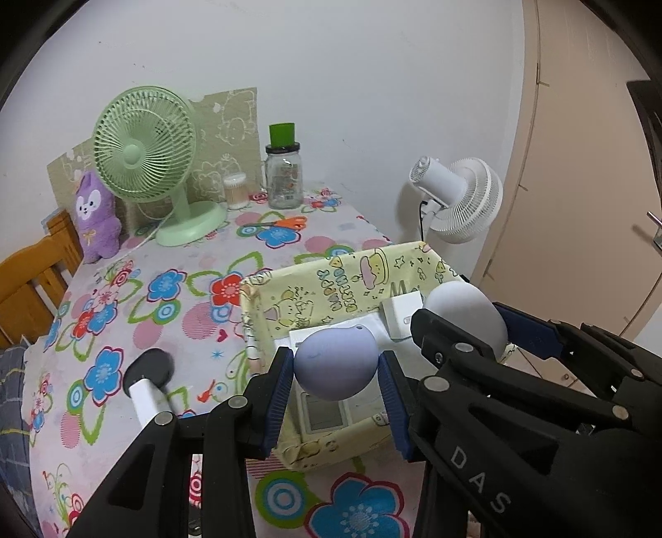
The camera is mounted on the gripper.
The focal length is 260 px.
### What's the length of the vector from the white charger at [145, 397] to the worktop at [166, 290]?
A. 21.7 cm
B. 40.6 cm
A

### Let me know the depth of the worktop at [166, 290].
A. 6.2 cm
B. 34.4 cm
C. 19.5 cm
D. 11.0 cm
B

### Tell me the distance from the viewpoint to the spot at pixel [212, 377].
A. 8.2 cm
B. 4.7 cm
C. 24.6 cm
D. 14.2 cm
C

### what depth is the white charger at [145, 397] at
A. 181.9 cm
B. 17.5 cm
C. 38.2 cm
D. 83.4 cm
B

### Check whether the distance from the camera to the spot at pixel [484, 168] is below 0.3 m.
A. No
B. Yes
A

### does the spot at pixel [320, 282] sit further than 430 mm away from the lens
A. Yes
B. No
B

